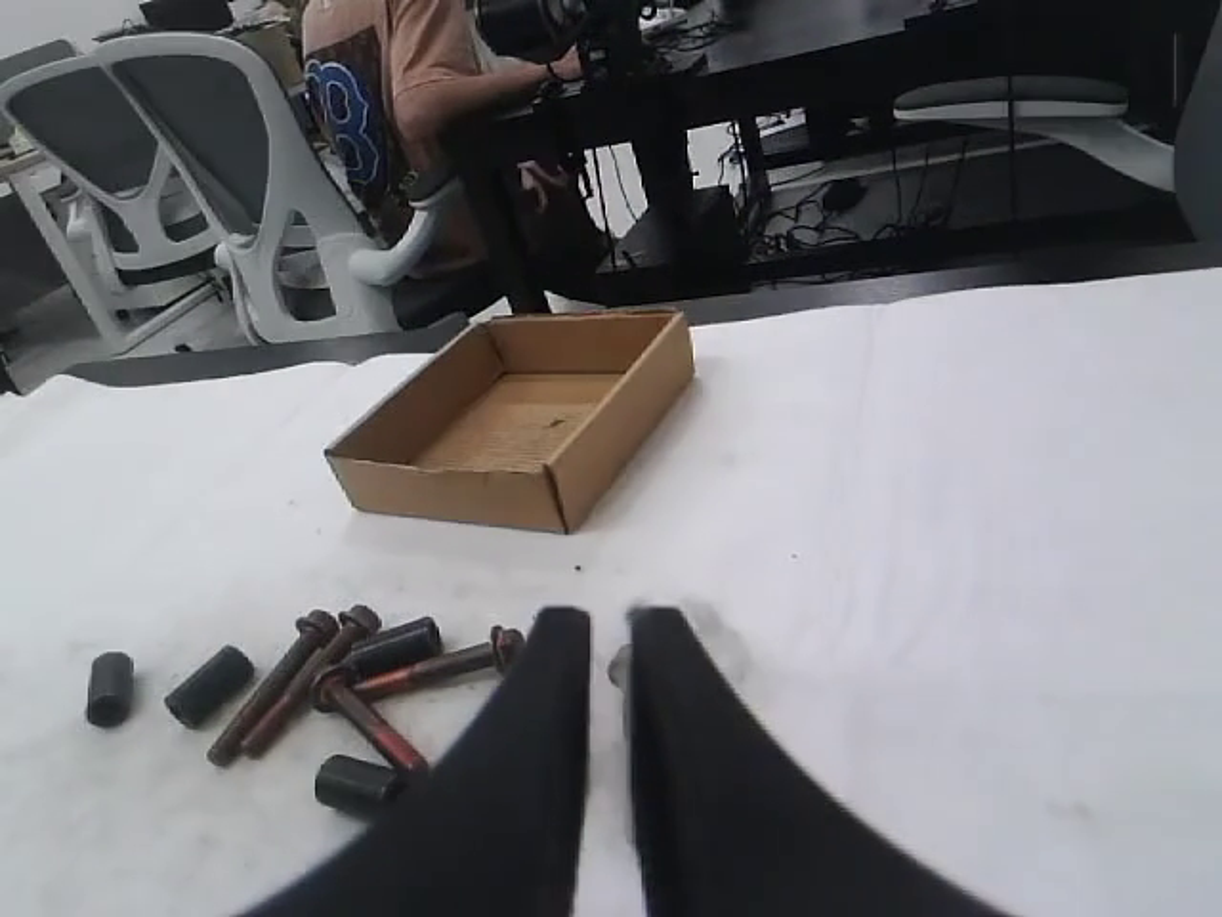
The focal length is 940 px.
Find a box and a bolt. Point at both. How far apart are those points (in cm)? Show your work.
Box: pixel (524, 419), depth ≈ 55.8 cm
Bolt: pixel (358, 621), depth ≈ 41.2 cm
Gap across the image ≈ 10.6 cm
Depth gap = 55.8 - 41.2 = 14.6 cm
Total distance = √(gap across the image² + depth gap²) = √(10.6² + 14.6²) = 18.0 cm
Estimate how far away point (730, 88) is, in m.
1.322
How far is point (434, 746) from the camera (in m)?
0.356
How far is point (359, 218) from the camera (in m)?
1.733
